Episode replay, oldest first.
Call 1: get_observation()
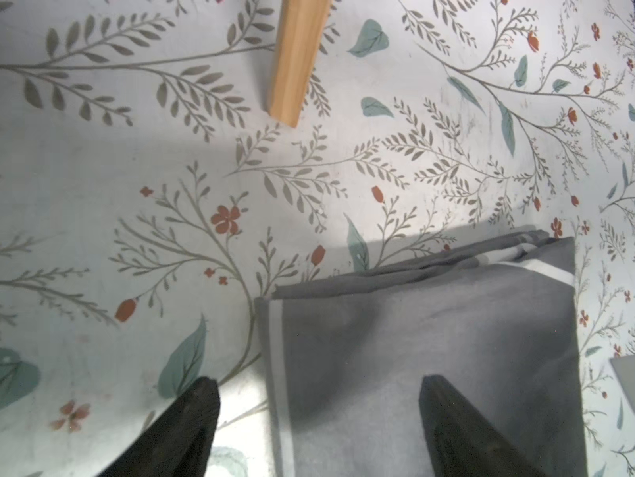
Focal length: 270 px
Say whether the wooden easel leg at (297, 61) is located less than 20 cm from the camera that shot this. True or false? True.
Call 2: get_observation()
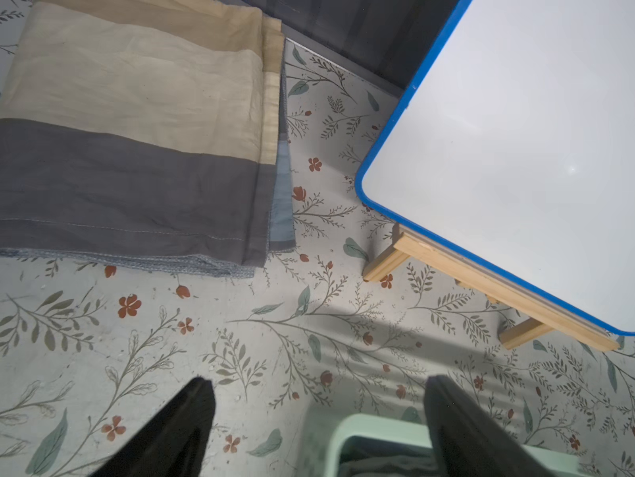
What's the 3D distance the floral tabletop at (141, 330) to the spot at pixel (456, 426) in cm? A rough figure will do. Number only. 23
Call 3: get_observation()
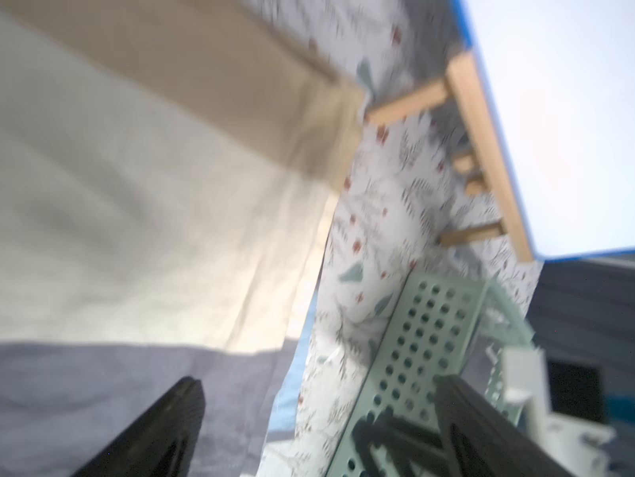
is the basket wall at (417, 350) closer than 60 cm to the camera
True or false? True.
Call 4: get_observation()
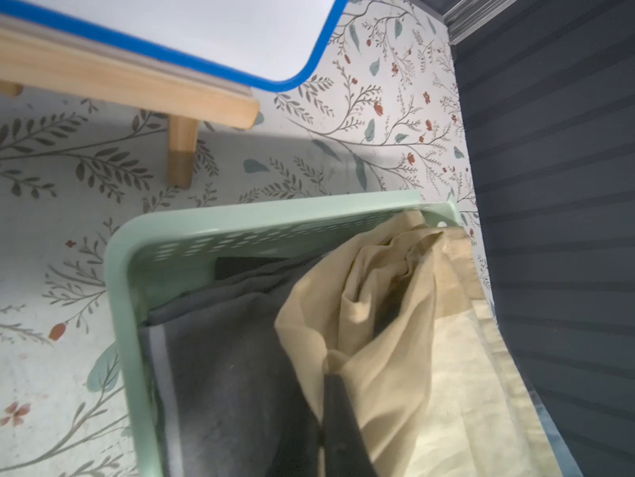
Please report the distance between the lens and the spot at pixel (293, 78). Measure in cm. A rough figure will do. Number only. 14
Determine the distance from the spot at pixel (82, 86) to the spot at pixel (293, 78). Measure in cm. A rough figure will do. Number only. 9
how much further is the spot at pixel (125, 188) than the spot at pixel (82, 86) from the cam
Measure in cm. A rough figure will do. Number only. 7
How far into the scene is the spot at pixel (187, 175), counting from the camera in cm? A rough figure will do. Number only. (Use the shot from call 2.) 24
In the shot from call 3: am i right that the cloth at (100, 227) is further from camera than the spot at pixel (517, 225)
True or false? False.
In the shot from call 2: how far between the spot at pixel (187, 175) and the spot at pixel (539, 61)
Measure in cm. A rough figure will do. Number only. 25
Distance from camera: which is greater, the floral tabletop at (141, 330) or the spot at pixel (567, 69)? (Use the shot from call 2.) floral tabletop at (141, 330)
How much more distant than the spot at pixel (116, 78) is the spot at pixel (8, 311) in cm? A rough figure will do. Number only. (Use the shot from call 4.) 4
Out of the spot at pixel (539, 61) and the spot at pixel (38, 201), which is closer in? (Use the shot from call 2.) spot at pixel (539, 61)
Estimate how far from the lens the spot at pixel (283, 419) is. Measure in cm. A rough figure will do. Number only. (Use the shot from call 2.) 22
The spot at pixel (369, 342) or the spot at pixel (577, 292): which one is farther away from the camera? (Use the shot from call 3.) spot at pixel (577, 292)
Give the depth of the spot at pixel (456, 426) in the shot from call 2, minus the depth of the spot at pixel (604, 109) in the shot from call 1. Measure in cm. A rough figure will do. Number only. -19
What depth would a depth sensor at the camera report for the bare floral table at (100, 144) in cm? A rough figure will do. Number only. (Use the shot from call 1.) 10
